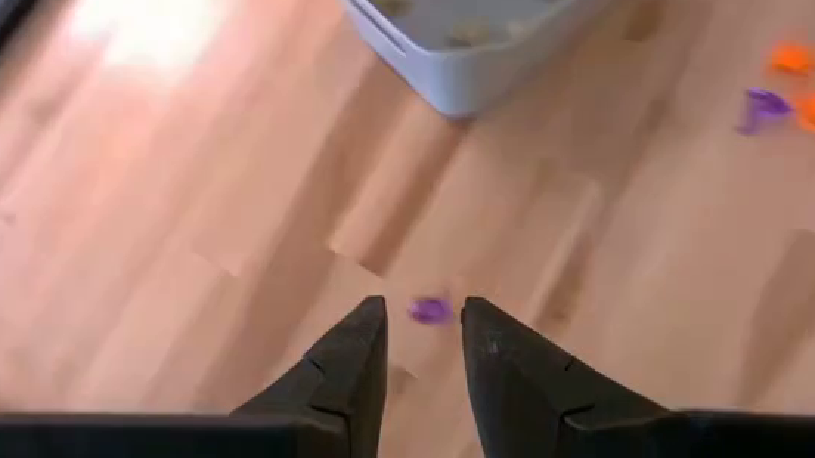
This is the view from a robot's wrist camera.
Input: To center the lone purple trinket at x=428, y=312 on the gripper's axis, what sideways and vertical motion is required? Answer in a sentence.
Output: To center the lone purple trinket at x=428, y=312 on the tool axis, the gripper moves 1.5 centimeters to the right and 8.2 centimeters down.
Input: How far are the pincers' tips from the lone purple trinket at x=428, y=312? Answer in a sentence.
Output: The Euclidean distance from the gripper fingertips to the lone purple trinket at x=428, y=312 is 17.6 centimeters.
